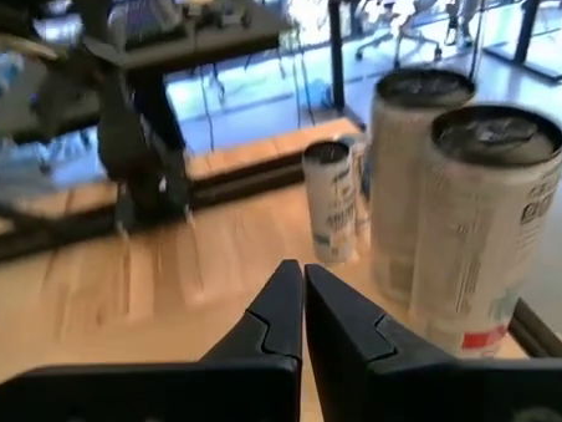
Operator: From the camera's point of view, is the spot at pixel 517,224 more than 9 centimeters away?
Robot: yes
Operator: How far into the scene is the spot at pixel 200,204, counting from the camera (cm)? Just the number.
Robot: 67.2
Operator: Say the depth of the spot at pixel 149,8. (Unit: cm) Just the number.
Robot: 114.5
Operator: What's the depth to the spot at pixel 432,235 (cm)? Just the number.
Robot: 19.7
